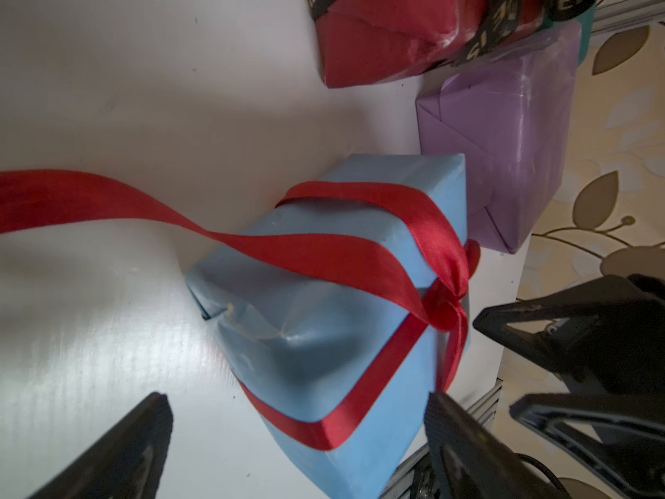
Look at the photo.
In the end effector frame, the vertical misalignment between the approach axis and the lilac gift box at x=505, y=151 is 5.7 centimetres up.
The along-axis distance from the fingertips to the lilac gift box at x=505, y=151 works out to 14.8 centimetres.
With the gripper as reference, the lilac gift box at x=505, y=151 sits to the right.
